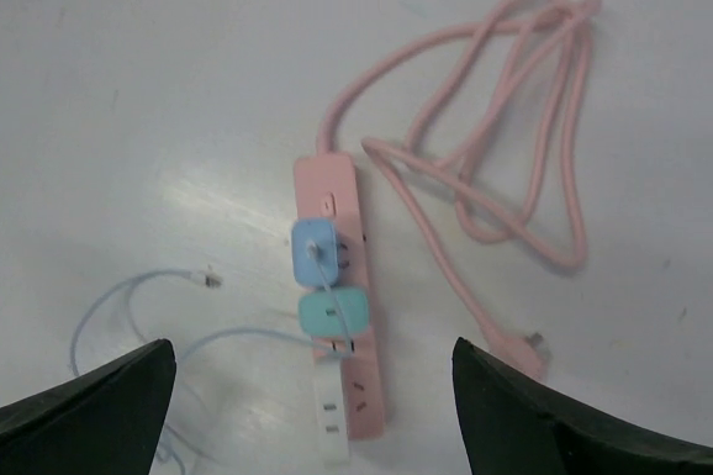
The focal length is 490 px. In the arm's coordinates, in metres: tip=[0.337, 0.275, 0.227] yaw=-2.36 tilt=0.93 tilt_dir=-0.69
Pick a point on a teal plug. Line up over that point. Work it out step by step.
Teal plug: pixel (320, 320)
Spot straight below the gripper: (354, 334)
Error right in the picture ≈ -0.021 m
Error up in the picture ≈ 0.008 m
Picture right, in the arm's axes = (cos(yaw), sin(yaw)) = (cos(-2.36), sin(-2.36)) = (-0.710, -0.704)
Picture up, in the arm's axes = (-sin(yaw), cos(yaw)) = (0.704, -0.710)
Move = error right × picture right + error up × picture up = -0.021 × (-0.710, -0.704) + 0.008 × (0.704, -0.710) = (0.021, 0.009) m
Target = tip + move = (0.337, 0.275) + (0.021, 0.009) = (0.358, 0.284) m
Distance to move = √(0.021² + 0.009²) = 0.023 m
Lined up before the move (within 0.02 m)? 0.023 ≥ 0.02, so no
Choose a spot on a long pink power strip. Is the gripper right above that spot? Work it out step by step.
Long pink power strip: pixel (325, 178)
Spot straight below the gripper: (354, 334)
Error right in the picture ≈ -0.024 m
Error up in the picture ≈ 0.109 m
Picture right, in the arm's axes = (cos(yaw), sin(yaw)) = (cos(-2.36), sin(-2.36)) = (-0.710, -0.704)
Picture up, in the arm's axes = (-sin(yaw), cos(yaw)) = (0.704, -0.710)
Move = error right × picture right + error up × picture up = -0.024 × (-0.710, -0.704) + 0.109 × (0.704, -0.710) = (0.094, -0.060) m
Target = tip + move = (0.337, 0.275) + (0.094, -0.060) = (0.431, 0.215) m
Distance to move = √(0.094² + (-0.060)²) = 0.112 m
Lined up (within 0.02 m)? 0.112 ≥ 0.02, so no
